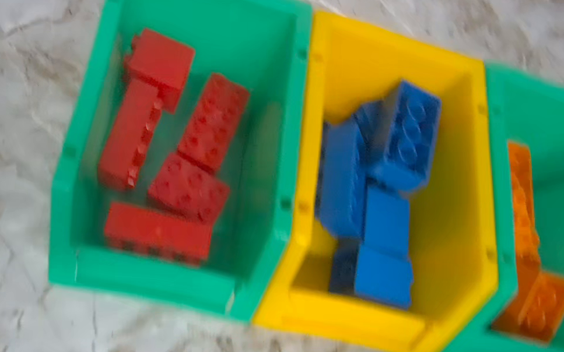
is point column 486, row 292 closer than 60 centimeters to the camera Yes.
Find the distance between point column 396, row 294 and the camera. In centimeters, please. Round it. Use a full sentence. In camera coordinates, point column 396, row 294 has a depth of 27 centimeters.
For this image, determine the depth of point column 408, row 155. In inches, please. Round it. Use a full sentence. From the lens, point column 408, row 155 is about 11 inches away.
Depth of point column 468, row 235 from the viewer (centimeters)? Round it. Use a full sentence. The camera sees point column 468, row 235 at a depth of 26 centimeters.
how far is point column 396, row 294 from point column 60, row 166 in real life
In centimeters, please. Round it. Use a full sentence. The distance of point column 60, row 166 from point column 396, row 294 is about 22 centimeters.
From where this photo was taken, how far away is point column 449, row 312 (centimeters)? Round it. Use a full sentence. The camera sees point column 449, row 312 at a depth of 26 centimeters.
